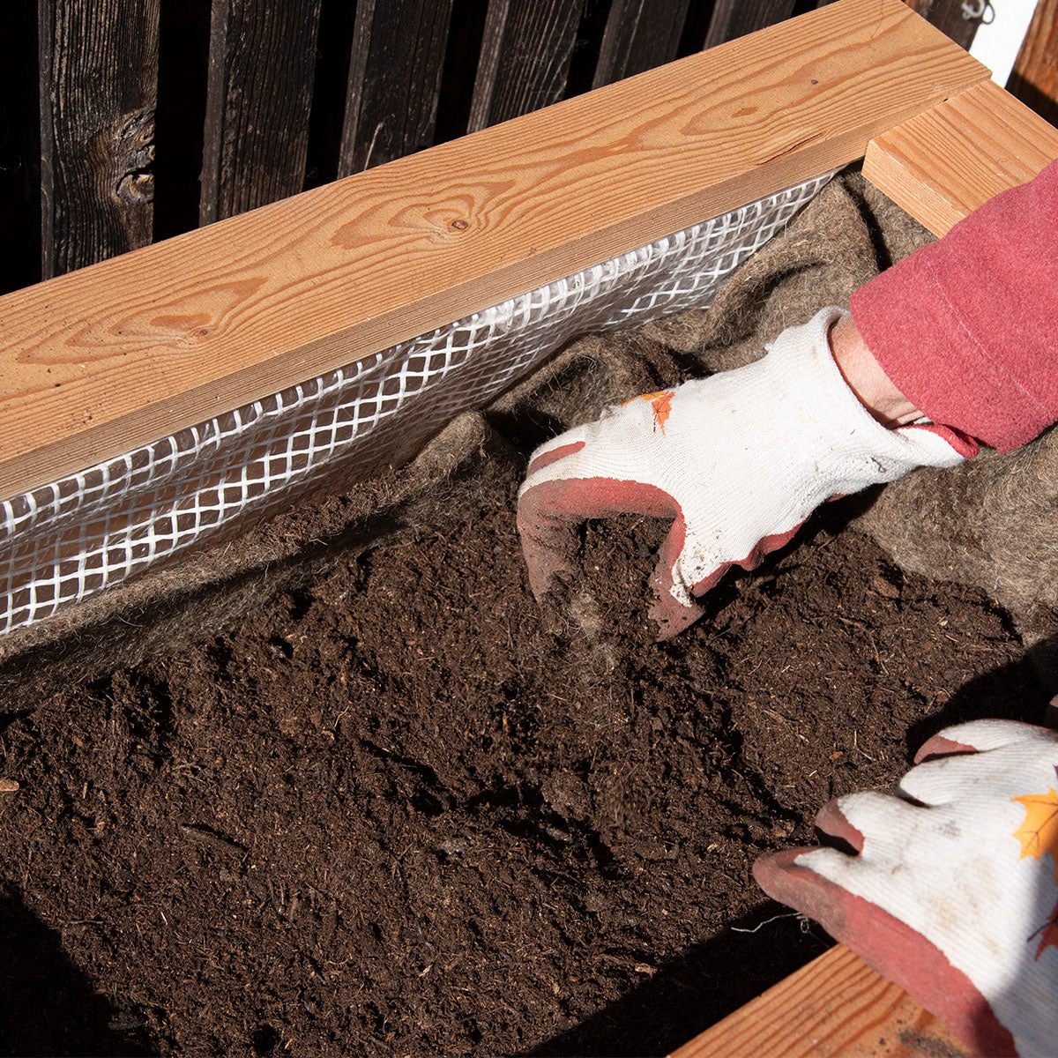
Q: Find the depth of the spot at <740, 845>. (in inches) Digits only.
A: 23.6
Q: From the camera, how far is the work glove at <720, 466>? (in inches) Digits only.
A: 24.5
Q: I need the actual distance from the spot at <740, 845> to the work glove at <720, 466>, not the on-screen one. (in inches) Digits only.
A: 6.1
Q: Say how far the spot at <203, 330> is from the spot at <24, 577>. (in inches) Digits only.
A: 4.6
